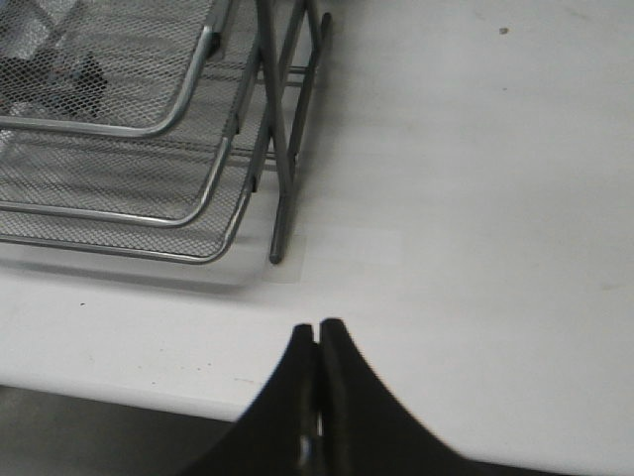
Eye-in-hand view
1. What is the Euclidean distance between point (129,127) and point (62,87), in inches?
About 3.4 inches.
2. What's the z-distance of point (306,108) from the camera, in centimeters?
I'd estimate 43.1 centimeters.
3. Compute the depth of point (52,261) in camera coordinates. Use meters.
Maybe 0.399 meters.
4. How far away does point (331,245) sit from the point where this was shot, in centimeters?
38.4 centimeters or so.
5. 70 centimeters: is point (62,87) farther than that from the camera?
No.
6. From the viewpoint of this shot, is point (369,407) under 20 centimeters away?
Yes.
